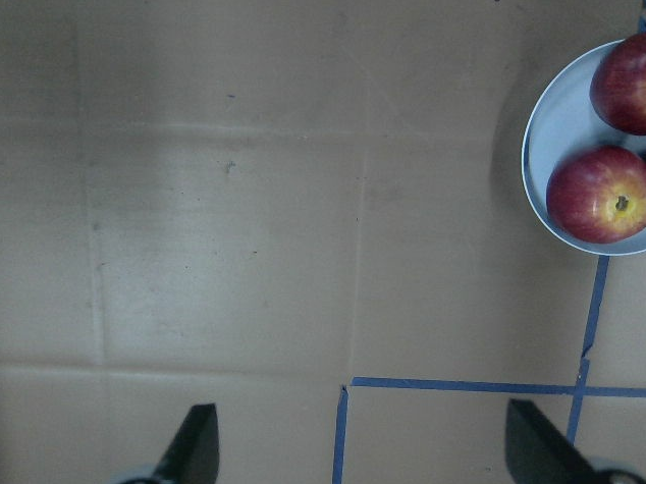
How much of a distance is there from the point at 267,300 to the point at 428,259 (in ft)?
0.51

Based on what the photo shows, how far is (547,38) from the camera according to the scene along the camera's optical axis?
400 millimetres

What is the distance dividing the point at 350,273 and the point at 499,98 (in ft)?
0.67

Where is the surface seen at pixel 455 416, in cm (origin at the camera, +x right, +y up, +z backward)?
(13.4, -17.6, -47.7)

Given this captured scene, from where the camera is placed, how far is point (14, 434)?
48.0 centimetres

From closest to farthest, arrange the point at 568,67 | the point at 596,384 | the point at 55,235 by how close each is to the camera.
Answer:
the point at 568,67, the point at 55,235, the point at 596,384

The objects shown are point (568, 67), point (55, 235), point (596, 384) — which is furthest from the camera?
point (596, 384)

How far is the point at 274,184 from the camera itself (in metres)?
0.43

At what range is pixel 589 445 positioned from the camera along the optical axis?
1.586 feet

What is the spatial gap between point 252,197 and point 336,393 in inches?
8.34

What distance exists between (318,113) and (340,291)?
0.17 metres

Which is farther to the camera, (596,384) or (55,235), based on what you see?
(596,384)

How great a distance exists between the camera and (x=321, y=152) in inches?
16.59

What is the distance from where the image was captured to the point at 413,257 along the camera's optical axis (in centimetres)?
44.2

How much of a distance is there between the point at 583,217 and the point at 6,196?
1.629ft

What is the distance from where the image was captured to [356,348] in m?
0.46

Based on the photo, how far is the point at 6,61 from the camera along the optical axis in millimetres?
406

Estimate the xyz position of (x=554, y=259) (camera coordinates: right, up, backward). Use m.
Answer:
(0.217, -0.016, -0.441)

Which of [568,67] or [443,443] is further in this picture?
[443,443]

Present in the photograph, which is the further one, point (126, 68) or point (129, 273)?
point (129, 273)

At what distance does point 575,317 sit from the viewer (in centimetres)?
45.4

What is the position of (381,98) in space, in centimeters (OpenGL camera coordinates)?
(5.1, 12.5, -41.1)

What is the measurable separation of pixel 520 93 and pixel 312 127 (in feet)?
0.60
